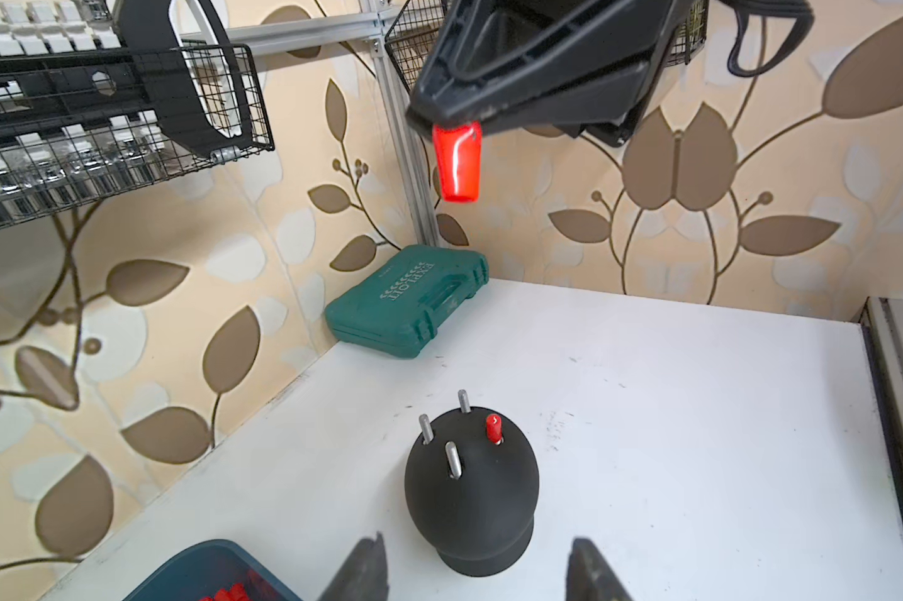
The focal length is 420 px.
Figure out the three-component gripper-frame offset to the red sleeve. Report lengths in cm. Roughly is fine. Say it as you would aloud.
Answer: left one centimetre, up seven centimetres, forward seven centimetres
